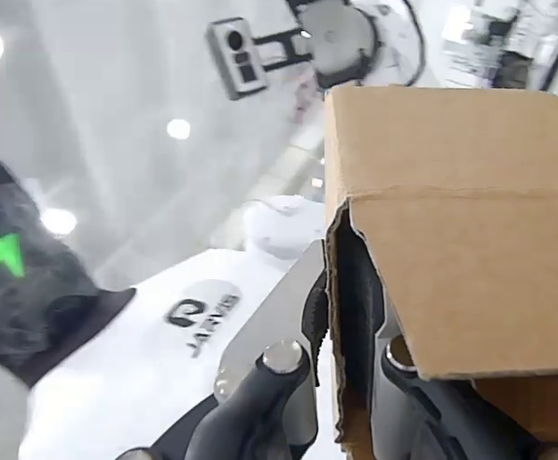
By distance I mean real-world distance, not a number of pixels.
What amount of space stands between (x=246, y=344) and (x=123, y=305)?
1.300 ft

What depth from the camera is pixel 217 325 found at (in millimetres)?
396

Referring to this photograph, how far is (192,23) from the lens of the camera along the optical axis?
4740 mm

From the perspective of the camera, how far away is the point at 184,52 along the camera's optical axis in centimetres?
473.7

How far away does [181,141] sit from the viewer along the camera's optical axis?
196.08 inches

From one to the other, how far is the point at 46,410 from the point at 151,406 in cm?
11.0

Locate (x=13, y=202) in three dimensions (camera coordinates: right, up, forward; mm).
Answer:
(-252, 24, 464)

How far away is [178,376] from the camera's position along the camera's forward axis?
0.37 meters

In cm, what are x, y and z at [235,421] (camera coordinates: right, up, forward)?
(-0.8, -3.3, 7.4)

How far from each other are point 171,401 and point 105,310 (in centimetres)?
15.2

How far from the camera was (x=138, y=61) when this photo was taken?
14.150ft

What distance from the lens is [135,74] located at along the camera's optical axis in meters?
4.31

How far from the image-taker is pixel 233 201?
6.10 metres

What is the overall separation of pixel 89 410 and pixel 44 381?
0.09 meters

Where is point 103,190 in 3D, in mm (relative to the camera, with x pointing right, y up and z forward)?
(-1594, 340, 4327)

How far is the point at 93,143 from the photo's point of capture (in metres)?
4.12
